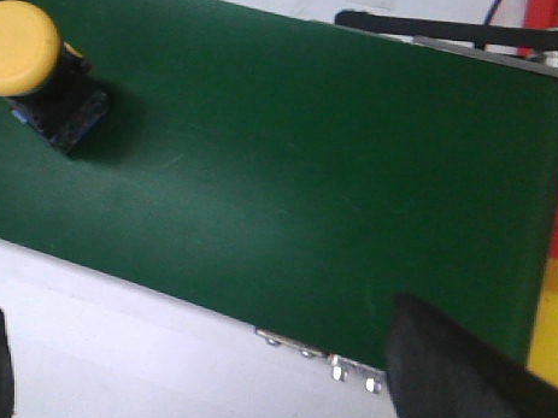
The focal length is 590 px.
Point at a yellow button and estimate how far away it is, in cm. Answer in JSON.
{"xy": [9, 42], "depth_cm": 20.5}
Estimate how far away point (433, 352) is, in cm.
9.5
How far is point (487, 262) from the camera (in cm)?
26.0
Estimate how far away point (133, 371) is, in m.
0.331
